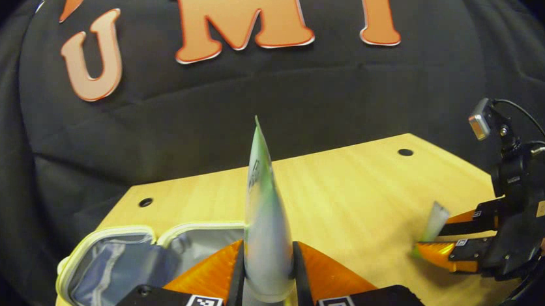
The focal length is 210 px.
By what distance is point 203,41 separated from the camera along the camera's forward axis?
0.47 metres

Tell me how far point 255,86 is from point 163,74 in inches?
10.77

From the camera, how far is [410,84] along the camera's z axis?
60.2cm

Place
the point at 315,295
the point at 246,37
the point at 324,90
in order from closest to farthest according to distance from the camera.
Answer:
the point at 315,295, the point at 246,37, the point at 324,90

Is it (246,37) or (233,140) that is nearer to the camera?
(246,37)

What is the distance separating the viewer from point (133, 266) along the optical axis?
0.28 meters

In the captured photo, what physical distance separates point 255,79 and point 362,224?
1.658 ft

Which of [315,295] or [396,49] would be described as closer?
[315,295]

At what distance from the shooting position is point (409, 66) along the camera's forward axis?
1.840 feet

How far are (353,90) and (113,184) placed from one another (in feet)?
3.14

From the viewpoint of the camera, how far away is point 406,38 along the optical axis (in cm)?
49.9

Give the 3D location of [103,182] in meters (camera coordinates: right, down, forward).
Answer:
(-0.672, 0.133, 0.621)

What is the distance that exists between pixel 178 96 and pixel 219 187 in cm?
33.8

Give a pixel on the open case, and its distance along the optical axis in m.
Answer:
(128,260), 0.304 m

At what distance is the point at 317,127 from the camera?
0.67m

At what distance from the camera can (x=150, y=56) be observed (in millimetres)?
462

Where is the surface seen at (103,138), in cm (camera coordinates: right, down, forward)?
(-58.8, -5.9, 55.2)

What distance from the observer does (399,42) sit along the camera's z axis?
51.3 centimetres
